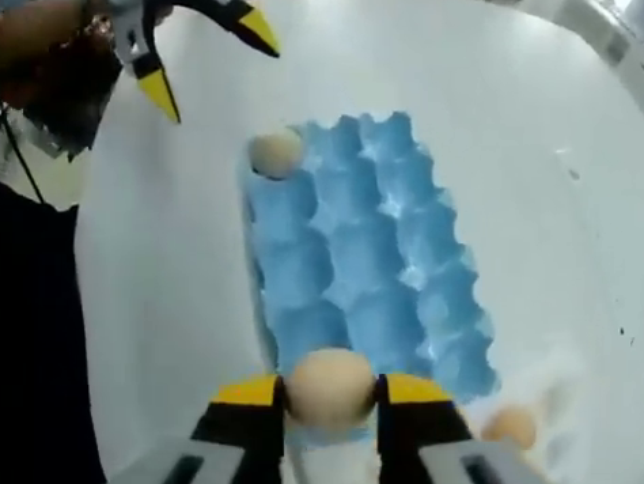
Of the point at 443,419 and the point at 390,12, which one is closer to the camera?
the point at 443,419

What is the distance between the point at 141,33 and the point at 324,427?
28.6cm

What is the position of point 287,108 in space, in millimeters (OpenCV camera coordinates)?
(-36, -138, 270)

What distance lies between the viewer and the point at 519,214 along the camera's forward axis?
0.225 metres

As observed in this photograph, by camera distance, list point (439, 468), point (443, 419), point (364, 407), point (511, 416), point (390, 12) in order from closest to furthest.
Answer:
point (439, 468)
point (443, 419)
point (364, 407)
point (511, 416)
point (390, 12)

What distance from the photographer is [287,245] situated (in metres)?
0.192

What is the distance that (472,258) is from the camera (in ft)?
0.586

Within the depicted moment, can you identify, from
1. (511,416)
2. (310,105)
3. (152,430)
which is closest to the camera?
(511,416)

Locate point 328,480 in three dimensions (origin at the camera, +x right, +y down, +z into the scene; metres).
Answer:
(0.002, 0.154, 0.137)

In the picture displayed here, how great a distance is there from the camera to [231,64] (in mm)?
303

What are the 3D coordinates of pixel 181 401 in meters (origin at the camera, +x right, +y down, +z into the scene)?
(-0.113, 0.126, 0.181)

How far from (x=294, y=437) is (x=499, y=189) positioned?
27.8cm

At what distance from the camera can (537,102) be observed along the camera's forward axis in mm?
280

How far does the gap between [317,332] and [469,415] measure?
119 mm

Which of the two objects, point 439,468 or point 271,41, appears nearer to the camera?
point 439,468

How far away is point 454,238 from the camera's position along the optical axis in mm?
190

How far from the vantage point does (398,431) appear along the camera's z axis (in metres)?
0.064

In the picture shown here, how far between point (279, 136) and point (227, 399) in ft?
0.578

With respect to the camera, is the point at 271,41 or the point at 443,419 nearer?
the point at 443,419

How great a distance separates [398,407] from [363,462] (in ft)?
0.357

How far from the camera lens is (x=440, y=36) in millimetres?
325

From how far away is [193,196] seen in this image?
0.783 ft

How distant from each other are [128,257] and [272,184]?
0.509 feet
